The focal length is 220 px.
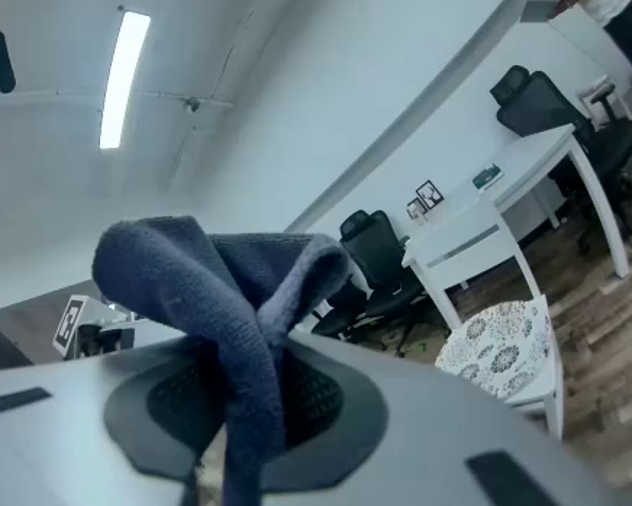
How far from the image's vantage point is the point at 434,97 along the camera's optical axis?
151.0cm

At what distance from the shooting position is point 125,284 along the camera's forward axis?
64 millimetres

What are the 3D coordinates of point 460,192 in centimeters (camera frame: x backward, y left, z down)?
(-148.0, -104.8, -39.9)

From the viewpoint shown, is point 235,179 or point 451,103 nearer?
point 451,103

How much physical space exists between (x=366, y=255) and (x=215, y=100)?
235.4 centimetres

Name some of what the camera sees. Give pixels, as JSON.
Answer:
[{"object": "dark blue cloth", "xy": [223, 276]}]

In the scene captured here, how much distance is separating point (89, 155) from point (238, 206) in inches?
75.27

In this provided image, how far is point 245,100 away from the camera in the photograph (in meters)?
2.078

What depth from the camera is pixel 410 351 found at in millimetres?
1676

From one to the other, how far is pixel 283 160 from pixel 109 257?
2.322 m

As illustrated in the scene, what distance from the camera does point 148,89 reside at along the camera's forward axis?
1.342 meters

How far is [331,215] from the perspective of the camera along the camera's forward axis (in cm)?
228.8

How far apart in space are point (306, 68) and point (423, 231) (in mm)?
1781

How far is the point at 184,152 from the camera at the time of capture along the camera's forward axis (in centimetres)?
229.4

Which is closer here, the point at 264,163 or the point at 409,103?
the point at 409,103

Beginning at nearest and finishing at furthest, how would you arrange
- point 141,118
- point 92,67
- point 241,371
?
point 241,371 → point 92,67 → point 141,118

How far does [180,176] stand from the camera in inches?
101.22

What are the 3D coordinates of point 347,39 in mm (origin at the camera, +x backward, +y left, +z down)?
(-1455, -392, -1823)
